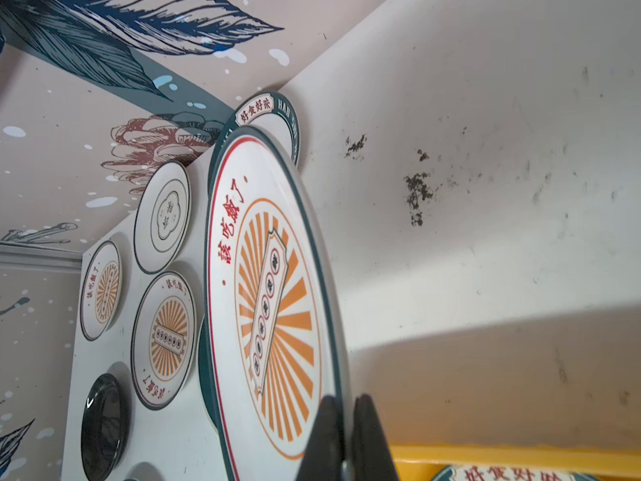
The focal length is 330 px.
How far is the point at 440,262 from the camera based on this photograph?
0.890ft

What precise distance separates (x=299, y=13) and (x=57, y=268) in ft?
2.69

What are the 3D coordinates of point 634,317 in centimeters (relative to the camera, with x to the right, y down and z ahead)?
(19.1, 4.4, 18.8)

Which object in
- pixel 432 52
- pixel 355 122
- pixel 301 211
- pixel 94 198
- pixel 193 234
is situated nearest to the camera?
pixel 301 211

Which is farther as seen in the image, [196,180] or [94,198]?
[94,198]

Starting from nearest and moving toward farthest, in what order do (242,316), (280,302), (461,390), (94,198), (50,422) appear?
(280,302), (242,316), (461,390), (94,198), (50,422)

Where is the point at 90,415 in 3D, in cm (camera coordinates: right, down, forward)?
(-39.1, 27.9, 61.8)

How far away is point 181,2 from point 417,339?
0.40 meters

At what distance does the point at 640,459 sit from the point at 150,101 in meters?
0.57

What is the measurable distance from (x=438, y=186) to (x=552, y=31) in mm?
141

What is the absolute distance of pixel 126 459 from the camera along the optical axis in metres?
0.55

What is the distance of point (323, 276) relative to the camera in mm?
88

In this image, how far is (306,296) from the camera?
13.3 centimetres

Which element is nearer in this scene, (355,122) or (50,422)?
(355,122)

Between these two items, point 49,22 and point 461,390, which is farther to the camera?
point 49,22

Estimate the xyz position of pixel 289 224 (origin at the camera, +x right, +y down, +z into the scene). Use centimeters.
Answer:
(-1.2, -0.7, 14.0)

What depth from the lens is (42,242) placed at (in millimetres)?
798

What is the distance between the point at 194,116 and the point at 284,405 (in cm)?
45.9

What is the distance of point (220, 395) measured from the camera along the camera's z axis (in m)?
0.22

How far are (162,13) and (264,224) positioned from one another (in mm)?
337

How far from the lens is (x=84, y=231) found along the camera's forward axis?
2.548 feet

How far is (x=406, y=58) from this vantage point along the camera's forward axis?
32.1cm

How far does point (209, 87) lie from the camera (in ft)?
1.51
